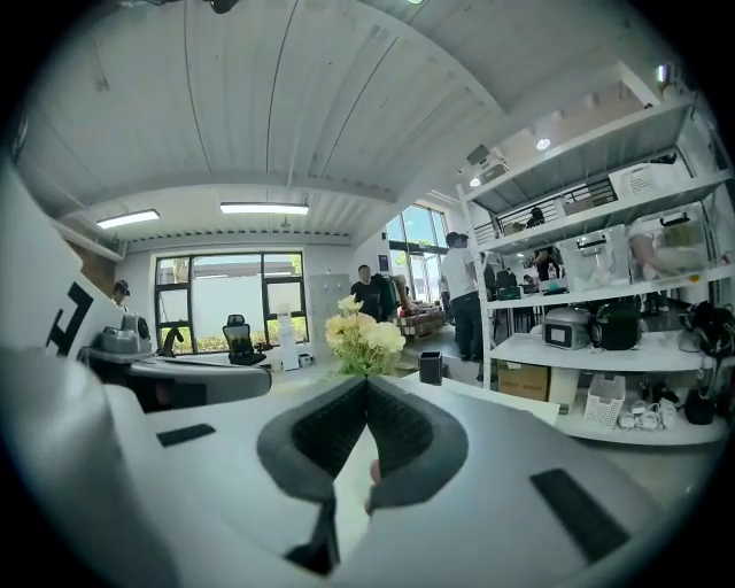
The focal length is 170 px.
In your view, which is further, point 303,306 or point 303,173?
point 303,306

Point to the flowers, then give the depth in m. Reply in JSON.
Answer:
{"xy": [363, 335], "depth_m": 0.271}

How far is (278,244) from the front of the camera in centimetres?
335.6

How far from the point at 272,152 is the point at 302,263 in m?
2.502

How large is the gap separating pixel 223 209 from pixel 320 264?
2271mm

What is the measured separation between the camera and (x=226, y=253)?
3125mm

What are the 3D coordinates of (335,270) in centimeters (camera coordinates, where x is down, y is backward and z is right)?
(-48.9, -390.7, -72.9)

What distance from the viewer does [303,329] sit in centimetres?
374.6

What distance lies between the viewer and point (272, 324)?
345.1 centimetres

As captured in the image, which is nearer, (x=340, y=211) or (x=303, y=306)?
(x=340, y=211)

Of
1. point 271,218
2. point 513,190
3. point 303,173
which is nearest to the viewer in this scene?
point 513,190

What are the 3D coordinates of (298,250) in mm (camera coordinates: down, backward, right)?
(-950, -3812, -1619)

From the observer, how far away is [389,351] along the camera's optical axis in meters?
0.275

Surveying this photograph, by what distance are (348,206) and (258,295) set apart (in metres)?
2.626

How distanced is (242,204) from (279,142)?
85.3 cm

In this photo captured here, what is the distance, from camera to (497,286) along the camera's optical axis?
1.101 metres

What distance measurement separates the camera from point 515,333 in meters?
1.294

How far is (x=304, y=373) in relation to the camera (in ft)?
9.059
